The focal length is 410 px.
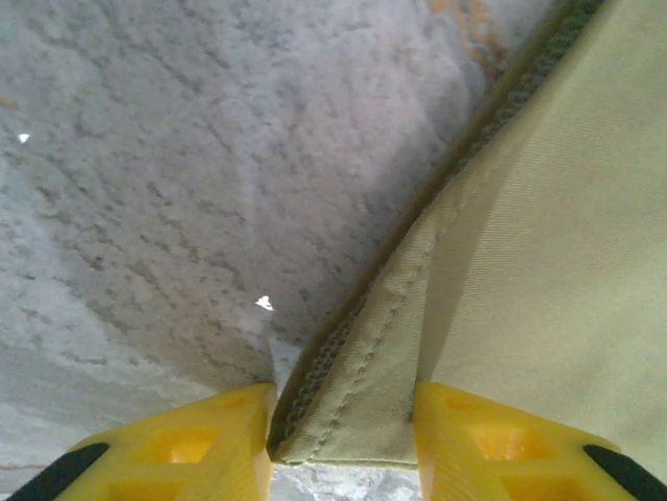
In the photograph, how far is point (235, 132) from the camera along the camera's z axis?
0.063 meters

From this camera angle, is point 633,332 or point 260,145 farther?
point 633,332

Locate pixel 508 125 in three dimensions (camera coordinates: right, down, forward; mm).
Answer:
(31, -23, 75)

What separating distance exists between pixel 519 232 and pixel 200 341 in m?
0.070

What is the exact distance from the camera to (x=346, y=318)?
0.083 m

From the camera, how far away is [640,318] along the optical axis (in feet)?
0.387

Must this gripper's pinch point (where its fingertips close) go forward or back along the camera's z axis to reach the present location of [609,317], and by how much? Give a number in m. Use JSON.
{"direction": "forward", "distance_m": 0.019}

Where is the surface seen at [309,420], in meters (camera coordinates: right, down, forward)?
(-0.006, 0.034, 0.081)

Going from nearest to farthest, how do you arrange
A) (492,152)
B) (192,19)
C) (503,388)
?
(192,19) → (492,152) → (503,388)

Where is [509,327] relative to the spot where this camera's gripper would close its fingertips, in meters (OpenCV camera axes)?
(0.040, -0.016, 0.007)

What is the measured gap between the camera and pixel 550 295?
0.100m

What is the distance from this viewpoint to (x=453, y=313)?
0.091 metres

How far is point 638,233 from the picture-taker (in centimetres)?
10.1

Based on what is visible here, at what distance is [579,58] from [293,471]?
11.3 centimetres

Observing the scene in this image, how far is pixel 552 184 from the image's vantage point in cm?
8.5

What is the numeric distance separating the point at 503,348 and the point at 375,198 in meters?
0.055

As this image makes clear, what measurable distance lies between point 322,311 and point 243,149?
3.7 centimetres

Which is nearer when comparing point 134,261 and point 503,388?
point 134,261

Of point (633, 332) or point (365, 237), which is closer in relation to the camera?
point (365, 237)

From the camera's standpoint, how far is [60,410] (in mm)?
77

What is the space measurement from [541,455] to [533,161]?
2.13 inches

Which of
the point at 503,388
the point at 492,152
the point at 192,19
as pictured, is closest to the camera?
the point at 192,19

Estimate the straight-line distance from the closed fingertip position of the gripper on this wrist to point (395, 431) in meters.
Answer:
0.013

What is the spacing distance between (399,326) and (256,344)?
1.15 inches

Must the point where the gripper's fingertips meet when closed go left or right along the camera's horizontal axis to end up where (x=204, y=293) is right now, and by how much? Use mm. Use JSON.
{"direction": "left", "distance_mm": 26}

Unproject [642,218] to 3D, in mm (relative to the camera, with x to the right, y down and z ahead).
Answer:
(75, -8, 100)

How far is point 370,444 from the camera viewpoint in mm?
92
